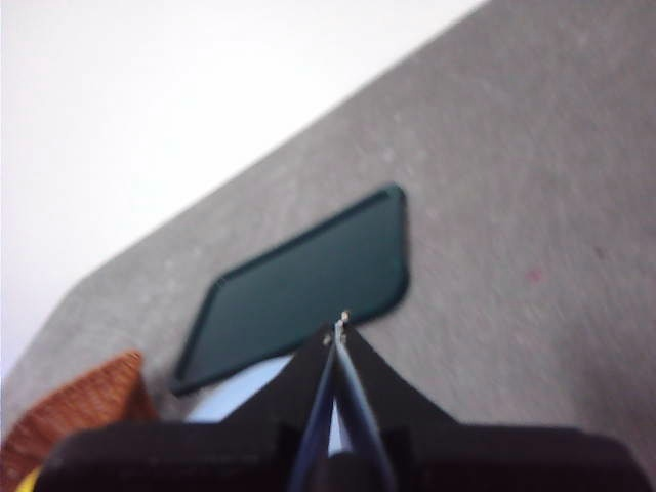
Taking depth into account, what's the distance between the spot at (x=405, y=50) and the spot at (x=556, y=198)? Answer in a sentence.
I'd say 0.478 metres.
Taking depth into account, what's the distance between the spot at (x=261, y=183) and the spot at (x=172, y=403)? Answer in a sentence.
I'd say 0.383 metres.
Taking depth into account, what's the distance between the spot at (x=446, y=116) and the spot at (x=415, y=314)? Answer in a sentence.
I'd say 0.267 metres.
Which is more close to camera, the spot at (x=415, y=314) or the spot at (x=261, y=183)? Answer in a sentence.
The spot at (x=415, y=314) is closer.
